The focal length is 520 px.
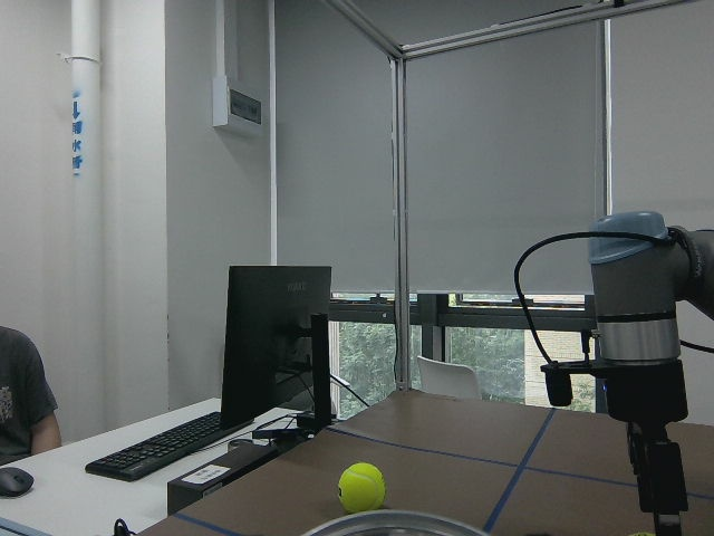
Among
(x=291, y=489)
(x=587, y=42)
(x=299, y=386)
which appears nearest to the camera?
(x=291, y=489)

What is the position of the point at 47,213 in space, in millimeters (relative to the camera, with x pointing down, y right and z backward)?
(-258, -1417, -2365)

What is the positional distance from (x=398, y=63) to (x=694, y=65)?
1.428 meters

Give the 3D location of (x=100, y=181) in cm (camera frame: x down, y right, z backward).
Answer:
(-39.2, -113.1, -228.7)

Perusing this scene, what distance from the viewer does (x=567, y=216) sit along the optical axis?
2.269 meters

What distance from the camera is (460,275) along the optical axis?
2467 mm

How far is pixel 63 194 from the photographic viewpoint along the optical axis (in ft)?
7.621

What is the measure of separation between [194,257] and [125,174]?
0.463 metres

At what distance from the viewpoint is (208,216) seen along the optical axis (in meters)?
2.432

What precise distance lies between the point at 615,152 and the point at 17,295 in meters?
2.666

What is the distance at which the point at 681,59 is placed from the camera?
81.13 inches

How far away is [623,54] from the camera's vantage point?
214.4 cm

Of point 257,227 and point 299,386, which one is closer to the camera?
point 299,386

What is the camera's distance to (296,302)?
1.224 meters

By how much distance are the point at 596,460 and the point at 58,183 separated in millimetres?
2382

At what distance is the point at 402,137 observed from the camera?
1.368 meters

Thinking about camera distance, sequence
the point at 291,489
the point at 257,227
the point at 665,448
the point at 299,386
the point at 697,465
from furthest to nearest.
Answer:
the point at 257,227 → the point at 299,386 → the point at 697,465 → the point at 291,489 → the point at 665,448

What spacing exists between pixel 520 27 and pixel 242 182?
5.767 ft

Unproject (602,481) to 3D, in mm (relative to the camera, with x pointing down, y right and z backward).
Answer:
(334, 388, -814)

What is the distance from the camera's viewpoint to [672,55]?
2.073 m

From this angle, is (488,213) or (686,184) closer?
(686,184)

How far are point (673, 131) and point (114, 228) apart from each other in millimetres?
2391

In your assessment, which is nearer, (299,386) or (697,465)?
(697,465)
